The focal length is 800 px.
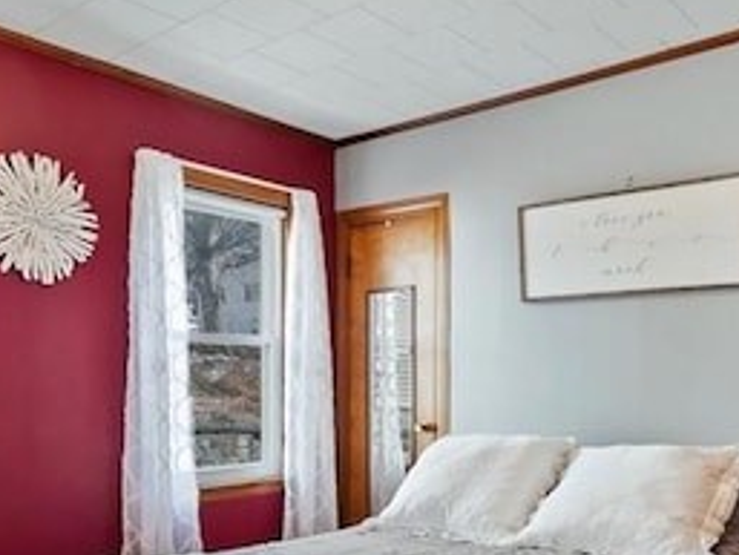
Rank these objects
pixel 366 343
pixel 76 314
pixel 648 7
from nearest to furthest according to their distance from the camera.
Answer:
pixel 648 7, pixel 76 314, pixel 366 343

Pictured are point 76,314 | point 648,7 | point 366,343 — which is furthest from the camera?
point 366,343

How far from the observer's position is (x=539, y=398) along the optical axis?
3453 mm

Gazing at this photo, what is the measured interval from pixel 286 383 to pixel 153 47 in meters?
1.58

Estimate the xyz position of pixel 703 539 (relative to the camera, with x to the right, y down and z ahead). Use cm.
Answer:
(101, 79, 224)

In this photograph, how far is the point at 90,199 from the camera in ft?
11.4

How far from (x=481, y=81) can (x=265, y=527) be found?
2.32 meters

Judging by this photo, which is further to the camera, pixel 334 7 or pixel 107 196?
pixel 107 196

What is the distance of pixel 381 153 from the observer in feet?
14.1

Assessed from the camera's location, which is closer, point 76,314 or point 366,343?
point 76,314

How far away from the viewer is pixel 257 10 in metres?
3.02

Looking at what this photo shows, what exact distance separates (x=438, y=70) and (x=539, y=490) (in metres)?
1.78

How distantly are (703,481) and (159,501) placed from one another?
7.12 ft

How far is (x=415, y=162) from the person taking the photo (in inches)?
162

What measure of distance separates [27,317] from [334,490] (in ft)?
5.39

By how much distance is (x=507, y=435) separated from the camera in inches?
133

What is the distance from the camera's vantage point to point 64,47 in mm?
3420

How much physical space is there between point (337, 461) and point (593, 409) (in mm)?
1530

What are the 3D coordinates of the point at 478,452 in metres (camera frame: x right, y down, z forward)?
(0.44, 0.70, 3.09)

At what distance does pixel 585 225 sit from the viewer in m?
3.36

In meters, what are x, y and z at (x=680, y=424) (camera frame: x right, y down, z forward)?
(1.23, 0.58, 2.97)

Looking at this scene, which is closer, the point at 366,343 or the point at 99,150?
the point at 99,150

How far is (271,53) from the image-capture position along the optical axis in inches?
133
